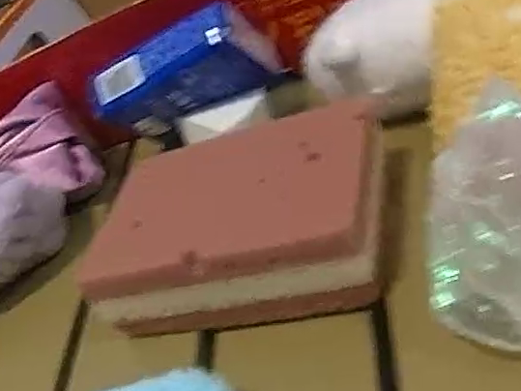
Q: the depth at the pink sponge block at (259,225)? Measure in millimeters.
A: 219
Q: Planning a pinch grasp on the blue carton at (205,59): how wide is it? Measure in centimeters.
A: 3.9
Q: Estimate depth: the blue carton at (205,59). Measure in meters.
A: 0.299
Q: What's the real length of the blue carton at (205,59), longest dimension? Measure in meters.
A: 0.084
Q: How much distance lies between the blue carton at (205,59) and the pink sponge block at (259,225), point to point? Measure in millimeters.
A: 112
